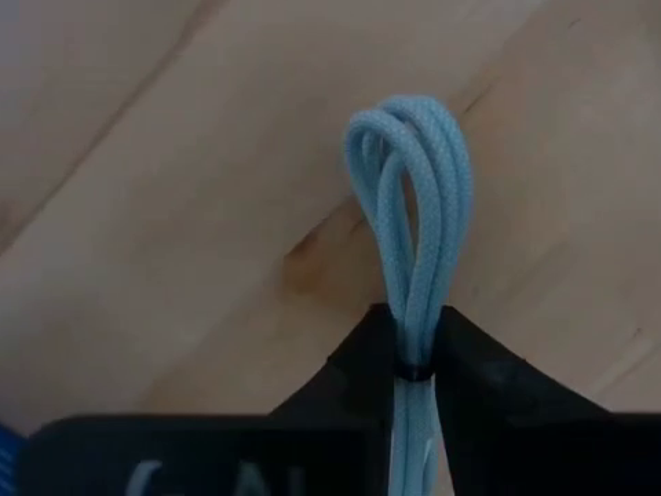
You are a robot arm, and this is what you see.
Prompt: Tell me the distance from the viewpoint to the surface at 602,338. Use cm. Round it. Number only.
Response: 12

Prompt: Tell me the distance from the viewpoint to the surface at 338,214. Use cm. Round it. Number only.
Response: 12

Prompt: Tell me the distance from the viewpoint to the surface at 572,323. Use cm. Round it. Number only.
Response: 12

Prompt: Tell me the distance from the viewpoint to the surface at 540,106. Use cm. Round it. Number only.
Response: 11

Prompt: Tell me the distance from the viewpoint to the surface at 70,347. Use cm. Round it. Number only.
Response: 14

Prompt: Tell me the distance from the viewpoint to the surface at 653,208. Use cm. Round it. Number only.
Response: 11

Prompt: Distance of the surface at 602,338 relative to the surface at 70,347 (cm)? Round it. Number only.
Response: 16

